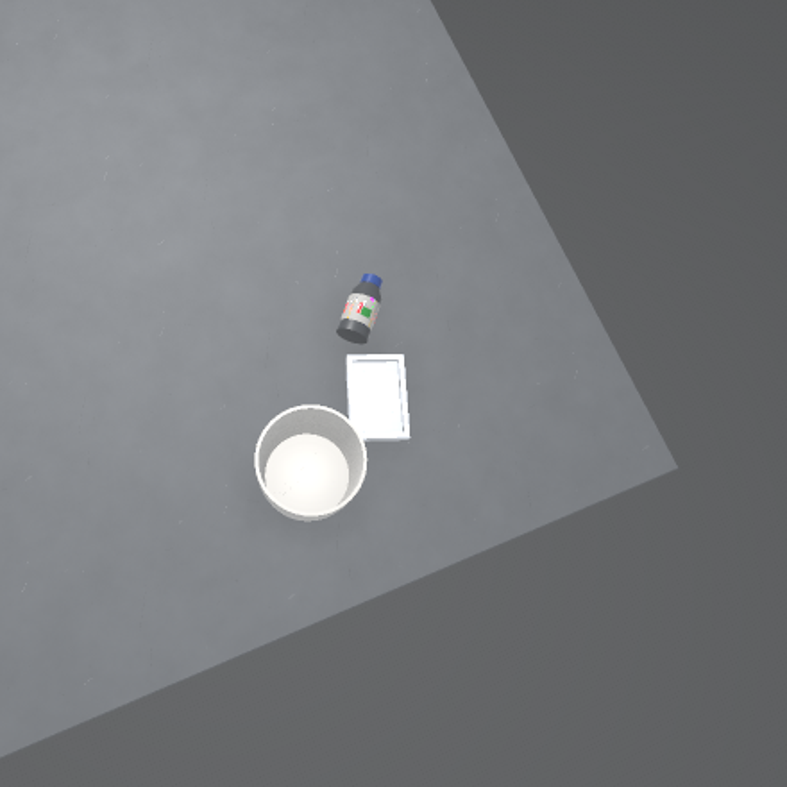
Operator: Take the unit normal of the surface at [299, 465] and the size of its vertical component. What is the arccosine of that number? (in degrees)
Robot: 0 degrees
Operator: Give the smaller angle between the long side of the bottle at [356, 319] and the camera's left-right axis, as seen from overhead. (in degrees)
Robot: 72 degrees
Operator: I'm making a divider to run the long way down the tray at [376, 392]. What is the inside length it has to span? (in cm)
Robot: 10.3 centimeters
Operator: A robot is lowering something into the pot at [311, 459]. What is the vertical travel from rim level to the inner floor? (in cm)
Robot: 11.4 centimeters
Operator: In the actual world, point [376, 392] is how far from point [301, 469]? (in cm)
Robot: 14.7 centimeters
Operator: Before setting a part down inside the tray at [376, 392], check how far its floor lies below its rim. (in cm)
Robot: 1.1 centimeters
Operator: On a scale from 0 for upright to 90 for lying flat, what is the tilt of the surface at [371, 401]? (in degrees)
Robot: 90 degrees
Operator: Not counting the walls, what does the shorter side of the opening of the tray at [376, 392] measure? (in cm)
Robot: 6.4 centimeters
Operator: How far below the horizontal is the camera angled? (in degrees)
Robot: 72 degrees
